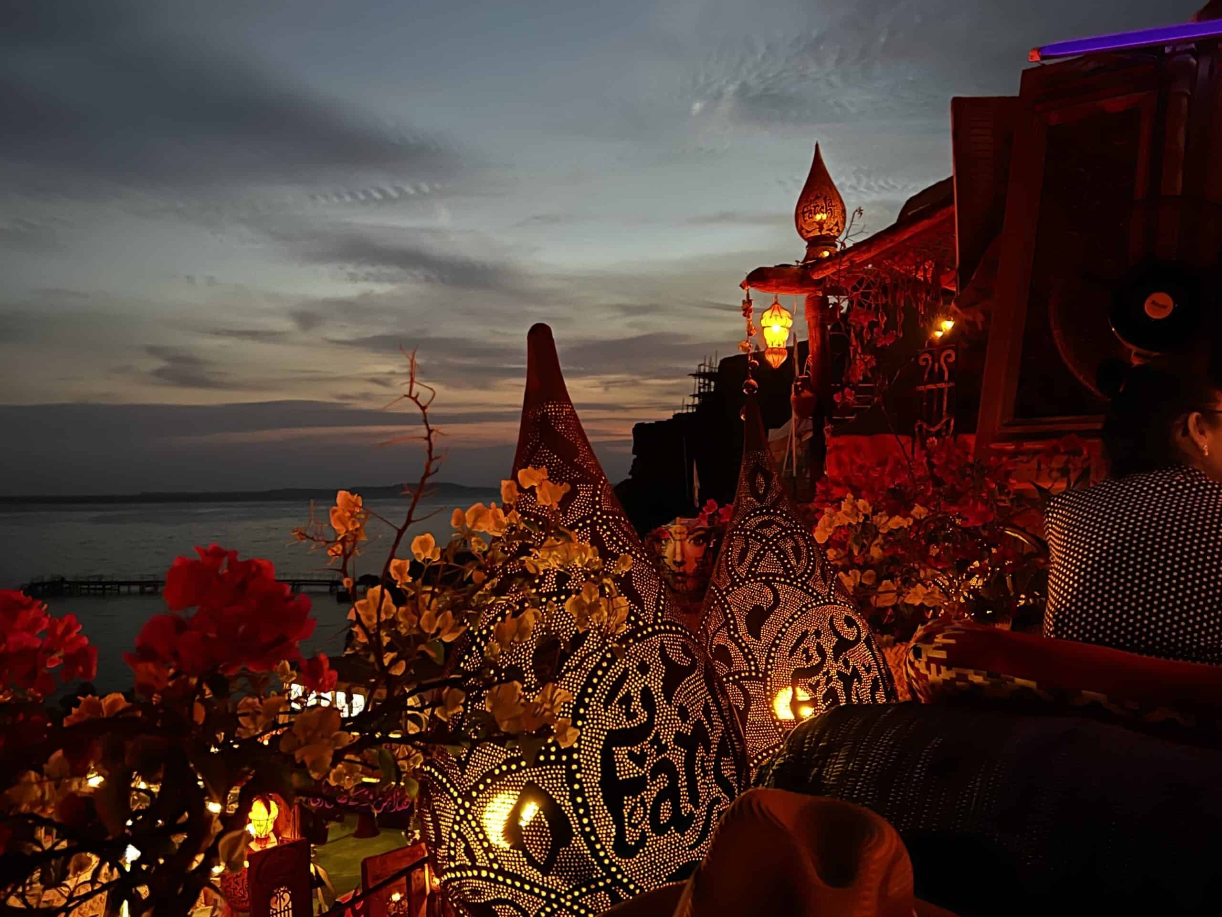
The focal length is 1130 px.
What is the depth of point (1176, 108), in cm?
330.7
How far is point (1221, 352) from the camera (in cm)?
326.9
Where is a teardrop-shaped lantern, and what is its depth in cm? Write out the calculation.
Location: (781, 614)
Edge pixels: (748, 398), (806, 717)
Apparent size = sqrt((806 - 748)^2 + (717 - 398)^2) = 324 px
True size ≈ 84.8 cm
Depth = focal length * true size / apparent size = 1130 * 84.8 / 324 = 295.8 cm
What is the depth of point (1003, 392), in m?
3.586
